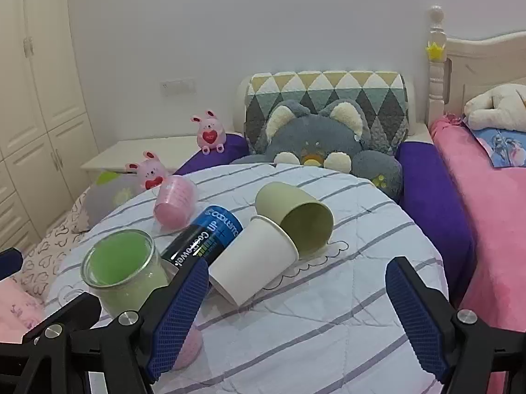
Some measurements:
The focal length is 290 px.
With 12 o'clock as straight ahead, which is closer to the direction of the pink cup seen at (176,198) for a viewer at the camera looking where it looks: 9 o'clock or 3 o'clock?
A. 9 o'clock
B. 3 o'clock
A
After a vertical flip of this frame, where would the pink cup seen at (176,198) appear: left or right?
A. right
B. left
B
